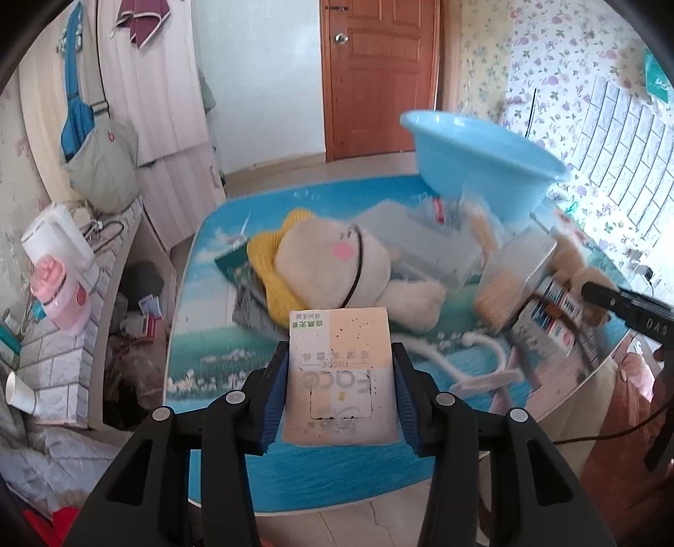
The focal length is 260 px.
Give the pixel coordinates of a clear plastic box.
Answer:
(421,240)

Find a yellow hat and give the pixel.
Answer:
(264, 264)

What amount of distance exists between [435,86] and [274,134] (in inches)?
47.82

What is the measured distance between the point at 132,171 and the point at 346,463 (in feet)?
3.055

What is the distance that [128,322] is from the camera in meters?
0.689

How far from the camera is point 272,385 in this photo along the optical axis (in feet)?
0.274

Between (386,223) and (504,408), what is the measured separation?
18.2cm

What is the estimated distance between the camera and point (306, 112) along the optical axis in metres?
1.327

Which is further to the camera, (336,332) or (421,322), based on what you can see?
(421,322)

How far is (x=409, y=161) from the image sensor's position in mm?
1638

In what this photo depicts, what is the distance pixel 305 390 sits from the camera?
0.098 meters

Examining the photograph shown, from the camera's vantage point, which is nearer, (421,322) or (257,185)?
(421,322)

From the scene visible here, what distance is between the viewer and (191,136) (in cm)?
64.4

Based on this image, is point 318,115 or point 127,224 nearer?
point 127,224

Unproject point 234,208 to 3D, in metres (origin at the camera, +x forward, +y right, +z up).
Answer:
(0.318, -0.141, 0.099)

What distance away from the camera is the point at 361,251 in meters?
0.154

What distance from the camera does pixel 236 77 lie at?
3.296ft

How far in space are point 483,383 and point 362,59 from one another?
1.751 meters

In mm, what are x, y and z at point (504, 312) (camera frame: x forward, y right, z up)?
(158, 119, -22)
